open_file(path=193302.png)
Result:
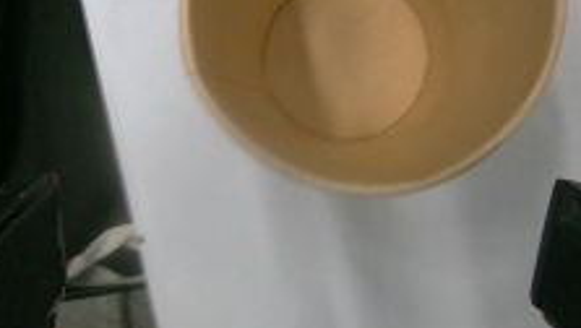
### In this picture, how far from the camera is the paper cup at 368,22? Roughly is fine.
192 millimetres.

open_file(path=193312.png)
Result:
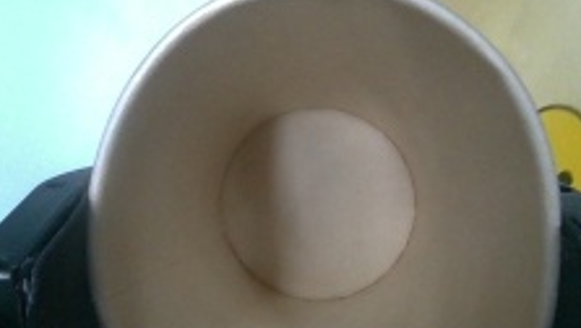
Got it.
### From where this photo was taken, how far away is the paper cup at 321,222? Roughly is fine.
157 millimetres.

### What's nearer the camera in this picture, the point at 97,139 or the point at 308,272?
The point at 308,272.

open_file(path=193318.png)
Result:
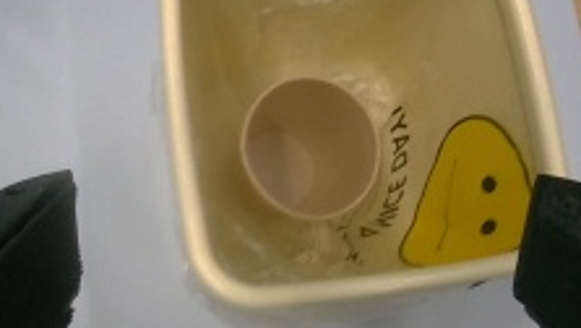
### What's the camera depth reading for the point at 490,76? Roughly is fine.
277 millimetres.

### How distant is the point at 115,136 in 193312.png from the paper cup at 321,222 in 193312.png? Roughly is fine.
87 millimetres.

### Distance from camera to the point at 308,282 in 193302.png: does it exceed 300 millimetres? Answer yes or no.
No.

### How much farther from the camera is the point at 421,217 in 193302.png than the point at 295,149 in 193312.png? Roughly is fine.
43 millimetres.

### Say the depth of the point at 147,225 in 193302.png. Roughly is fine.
200 millimetres.

